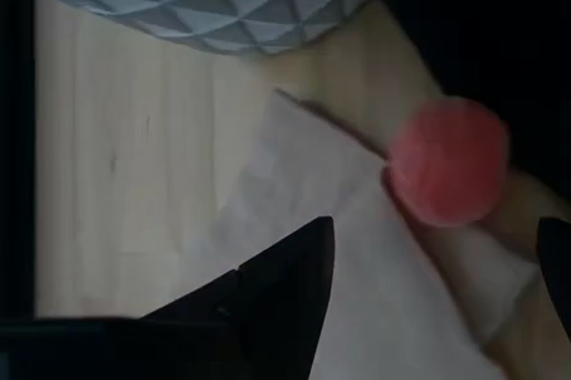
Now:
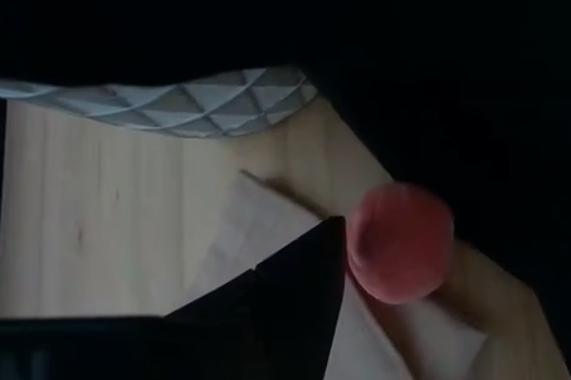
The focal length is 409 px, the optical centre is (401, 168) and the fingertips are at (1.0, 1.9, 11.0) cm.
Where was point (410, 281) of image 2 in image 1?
[460, 204]
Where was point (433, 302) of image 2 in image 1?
[482, 230]
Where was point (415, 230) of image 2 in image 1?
[465, 149]
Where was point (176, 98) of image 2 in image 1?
out of view
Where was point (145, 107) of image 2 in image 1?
[175, 3]
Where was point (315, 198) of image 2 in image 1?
[355, 121]
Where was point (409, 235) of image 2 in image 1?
[458, 154]
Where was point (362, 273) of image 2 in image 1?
[407, 193]
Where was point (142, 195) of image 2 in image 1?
[174, 121]
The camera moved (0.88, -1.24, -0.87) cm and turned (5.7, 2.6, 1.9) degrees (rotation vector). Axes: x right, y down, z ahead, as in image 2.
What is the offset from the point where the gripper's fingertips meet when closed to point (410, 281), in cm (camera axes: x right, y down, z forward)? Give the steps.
Match in image 1: (460, 204)
Lens distortion: small
Corrected for the turn = (460, 204) rotated by (-5.7, -2.6, -1.9) degrees = (444, 243)
Parallax in y = 243 - 281 = -38 px
Pixels from centre = 243 - 168 = 75 px
Depth = (focal length * move down - pixels from centre * move ahead) / parallax = (409 * (-1.24) - 75 * (-0.87)) / (-38) = (-507.16 - (-65.25)) / (-38) = -441.91 / (-38) = 11.6 cm
Right of the camera = (x - centre x) * depth / focal length = (410 - 401) * 11.6 / 409 = 0.3 cm
Down from the camera = (y - centre y) * depth / focal length = (281 - 168) * 11.6 / 409 = 3.2 cm
Offset = (right, down, depth) - fingertips = (0.3, 3.2, 11.6) - (1.0, 1.9, 11.0) = (-0.7, 1.3, 0.6) cm
Between the fingers? maybe
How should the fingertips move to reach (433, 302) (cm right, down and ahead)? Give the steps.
Match in image 1: (482, 230)
Lens distortion: small
Corrected for the turn = (482, 230) rotated by (-5.7, -2.6, -1.9) degrees = (467, 269)
Parallax in x = 467 - 433 = 34 px
Pixels from centre = 467 - 401 = 66 px
Depth = (focal length * move right - pixels from centre * move ahead) / parallax = (409 * 0.88 - 66 * (-0.87)) / 34 = (359.92 - (-57.42)) / 34 = 417.34 / 34 = 12.3 cm
Right of the camera = (x - centre x) * depth / focal length = (433 - 401) * 12.3 / 409 = 1.0 cm
Down from the camera = (y - centre y) * depth / focal length = (302 - 168) * 12.3 / 409 = 4.0 cm
Offset = (right, down, depth) - fingertips = (1.0, 4.0, 12.3) - (1.0, 1.9, 11.0) = (0.0, 2.1, 1.3) cm
Between the fingers? no
